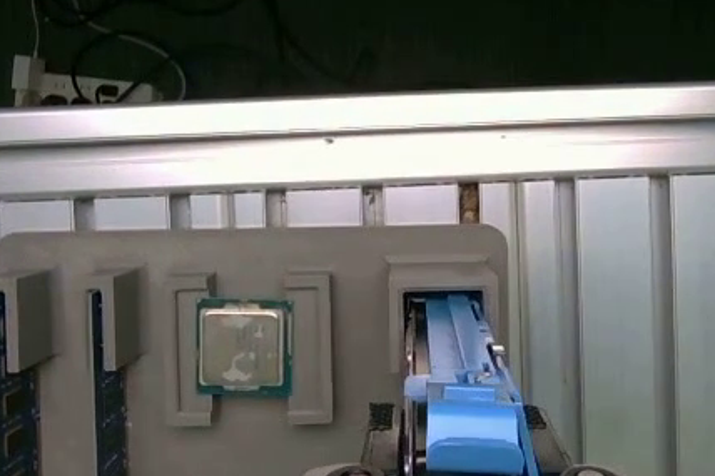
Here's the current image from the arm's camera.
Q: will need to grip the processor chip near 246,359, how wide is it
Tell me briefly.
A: The processor chip near 246,359 is approximately 0.035m in width.
